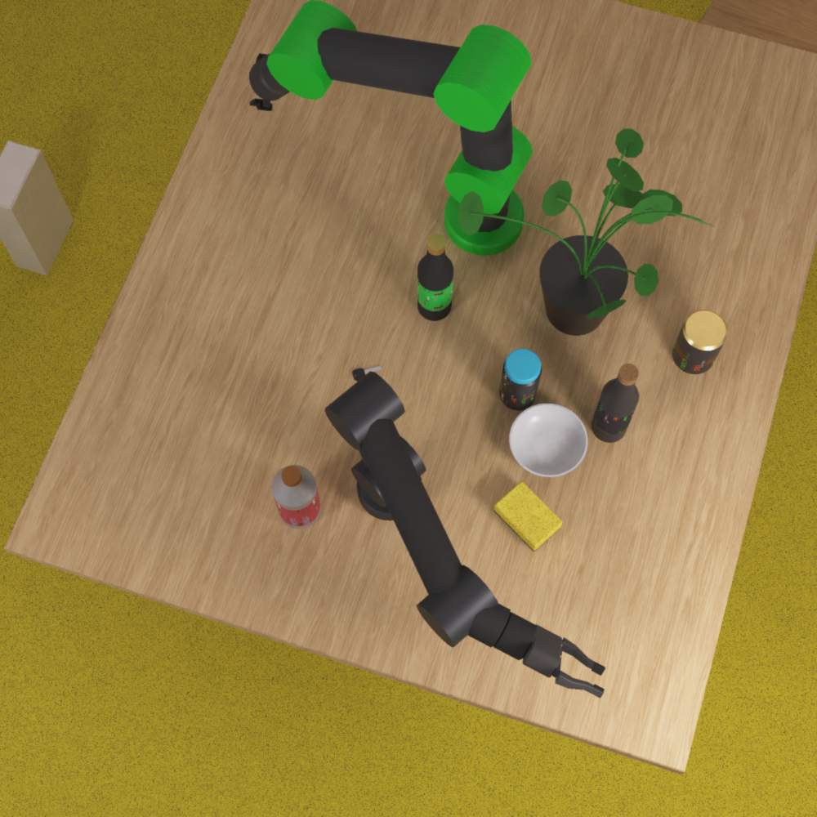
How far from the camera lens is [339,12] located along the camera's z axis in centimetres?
221.5

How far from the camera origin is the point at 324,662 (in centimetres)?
298.5

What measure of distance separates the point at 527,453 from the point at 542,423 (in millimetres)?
59

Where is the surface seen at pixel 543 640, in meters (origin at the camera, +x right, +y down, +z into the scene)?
(0.195, 0.335, 1.977)

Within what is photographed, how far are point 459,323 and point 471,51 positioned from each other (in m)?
0.518

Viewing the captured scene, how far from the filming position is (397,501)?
198.8cm

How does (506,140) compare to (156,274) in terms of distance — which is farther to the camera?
(156,274)

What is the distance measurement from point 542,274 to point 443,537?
0.532 meters

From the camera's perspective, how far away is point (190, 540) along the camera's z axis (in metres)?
2.247

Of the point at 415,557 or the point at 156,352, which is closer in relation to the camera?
the point at 415,557

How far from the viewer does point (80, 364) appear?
324.8 cm

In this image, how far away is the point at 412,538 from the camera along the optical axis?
6.498 ft

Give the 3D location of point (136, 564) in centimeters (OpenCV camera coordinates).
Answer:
(-44.3, 25.4, 223.2)

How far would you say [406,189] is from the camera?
2489 millimetres

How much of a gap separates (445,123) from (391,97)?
115mm

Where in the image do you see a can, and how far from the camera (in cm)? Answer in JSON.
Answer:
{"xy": [699, 341], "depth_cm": 225.4}

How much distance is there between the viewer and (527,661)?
1.949 metres

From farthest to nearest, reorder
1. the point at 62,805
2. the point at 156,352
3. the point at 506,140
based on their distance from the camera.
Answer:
the point at 62,805 > the point at 156,352 > the point at 506,140
